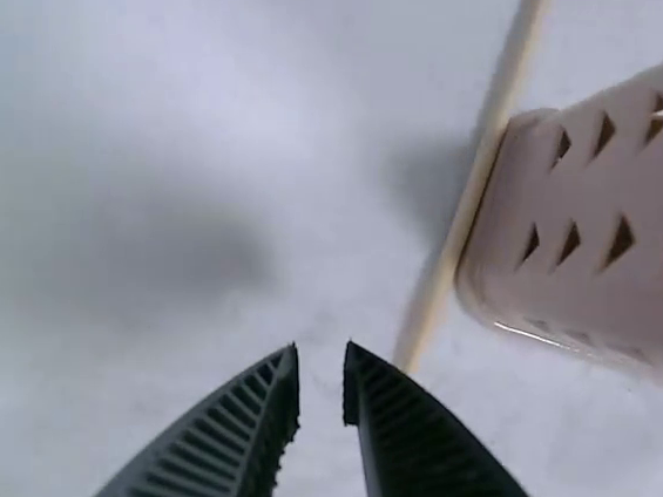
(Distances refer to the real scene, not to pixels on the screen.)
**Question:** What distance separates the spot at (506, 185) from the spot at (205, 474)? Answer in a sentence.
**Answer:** In the real scene, the spot at (506, 185) and the spot at (205, 474) are separated by 115 millimetres, point to point.

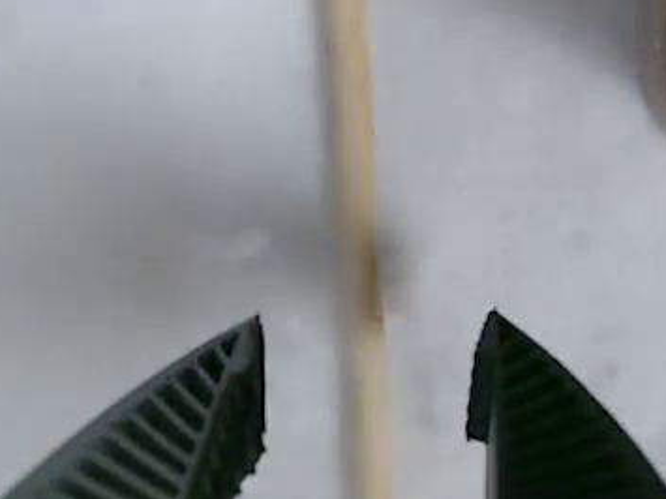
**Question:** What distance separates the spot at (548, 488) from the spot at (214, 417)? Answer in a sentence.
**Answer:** In the real scene, the spot at (548, 488) and the spot at (214, 417) are separated by 40 millimetres, point to point.

